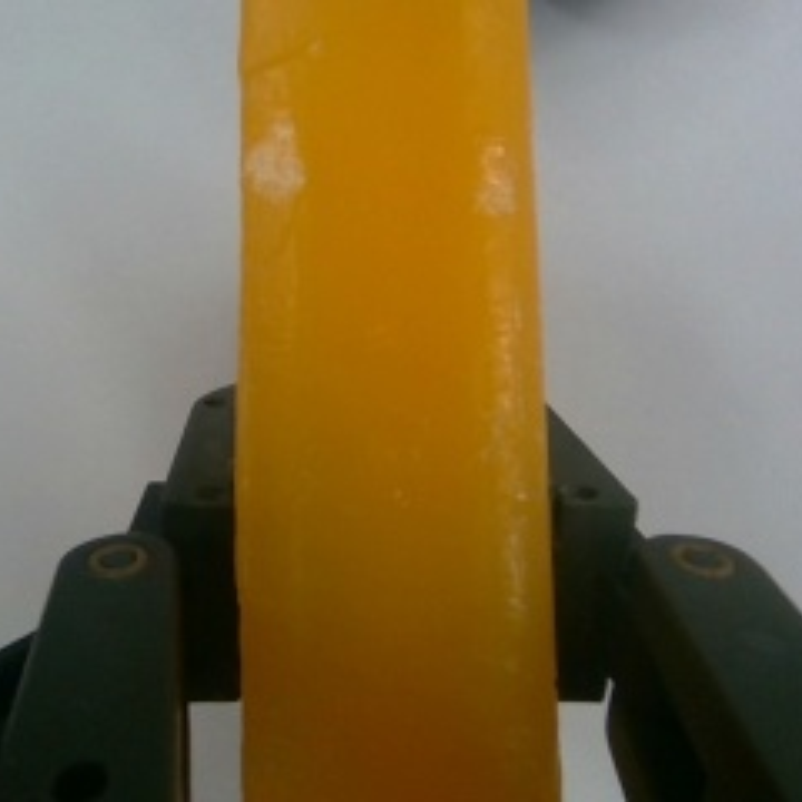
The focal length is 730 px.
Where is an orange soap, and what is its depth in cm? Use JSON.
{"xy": [389, 446], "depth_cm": 6.9}
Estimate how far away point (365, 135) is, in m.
0.071
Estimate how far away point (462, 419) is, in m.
0.069
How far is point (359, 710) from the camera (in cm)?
6.8
